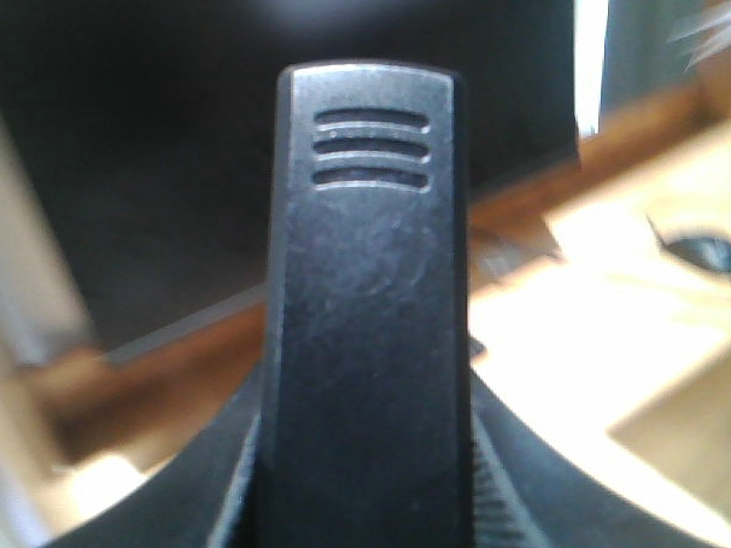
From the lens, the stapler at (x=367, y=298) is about 8.6 centimetres away.
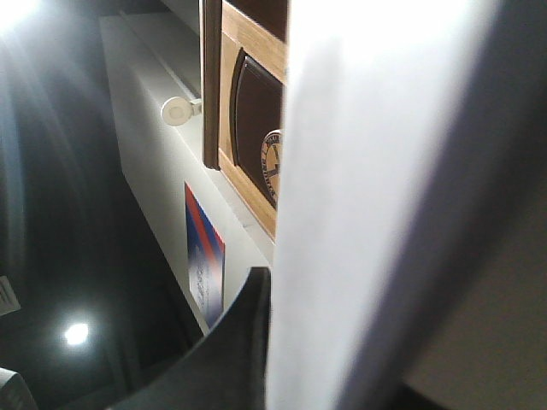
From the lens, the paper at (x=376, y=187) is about 5.2 centimetres away.
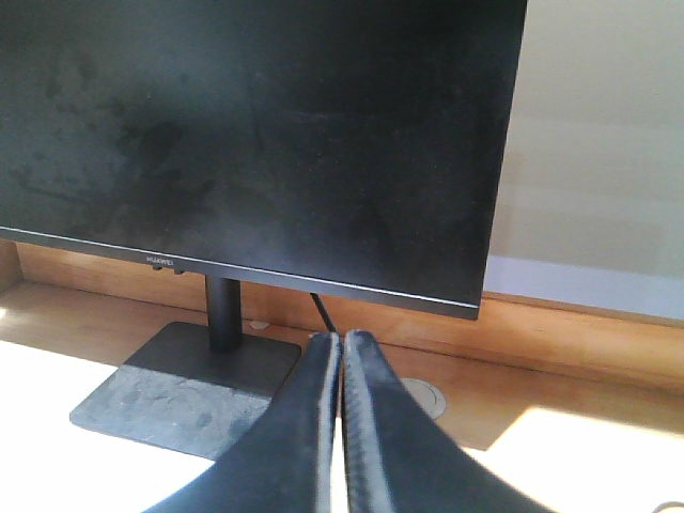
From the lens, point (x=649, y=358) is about 57.0 centimetres away.
